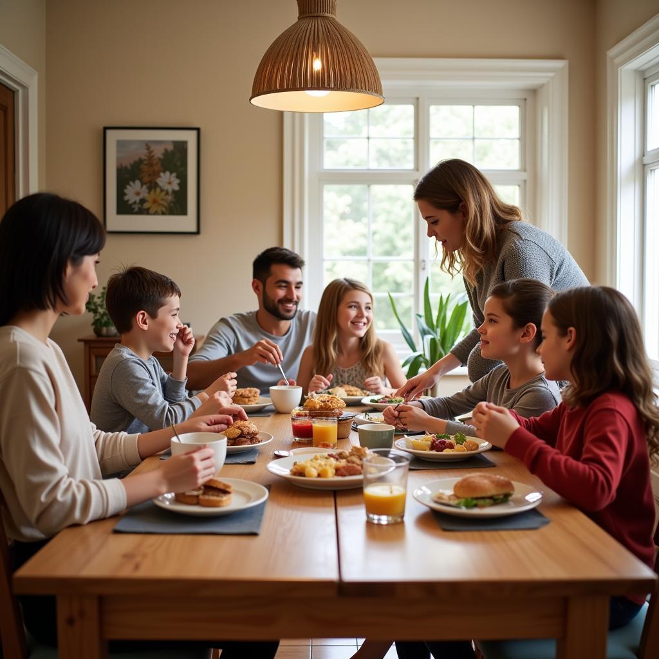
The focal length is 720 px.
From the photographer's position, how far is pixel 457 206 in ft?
7.80

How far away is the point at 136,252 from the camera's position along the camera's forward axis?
429 cm

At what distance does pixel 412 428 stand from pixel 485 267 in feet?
2.34

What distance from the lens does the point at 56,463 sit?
121 cm

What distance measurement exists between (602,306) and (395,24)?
130 inches

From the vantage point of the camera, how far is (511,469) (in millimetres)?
1619

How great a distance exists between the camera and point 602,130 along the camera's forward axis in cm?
420

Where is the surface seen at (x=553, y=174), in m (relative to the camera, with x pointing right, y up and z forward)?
(1.35, 0.94, 4.32)

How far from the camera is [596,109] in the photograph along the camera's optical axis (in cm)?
427

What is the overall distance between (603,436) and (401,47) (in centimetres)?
346

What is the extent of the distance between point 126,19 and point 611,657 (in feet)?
13.6

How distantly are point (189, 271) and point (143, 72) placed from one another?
1.20 meters

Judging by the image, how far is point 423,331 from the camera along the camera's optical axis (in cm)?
411

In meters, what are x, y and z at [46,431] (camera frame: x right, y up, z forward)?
(-0.48, -0.17, 1.21)

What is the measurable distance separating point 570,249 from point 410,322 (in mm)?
1060

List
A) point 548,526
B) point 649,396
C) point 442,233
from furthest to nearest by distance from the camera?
point 442,233 > point 649,396 > point 548,526

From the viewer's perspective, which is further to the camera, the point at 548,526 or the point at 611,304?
the point at 611,304

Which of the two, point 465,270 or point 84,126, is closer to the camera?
point 465,270

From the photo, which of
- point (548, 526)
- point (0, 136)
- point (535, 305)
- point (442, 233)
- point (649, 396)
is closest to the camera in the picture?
point (548, 526)

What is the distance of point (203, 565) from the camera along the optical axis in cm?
104

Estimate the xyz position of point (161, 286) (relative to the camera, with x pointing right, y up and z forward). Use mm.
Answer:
(-526, 134, 2248)

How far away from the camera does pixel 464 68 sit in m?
4.25
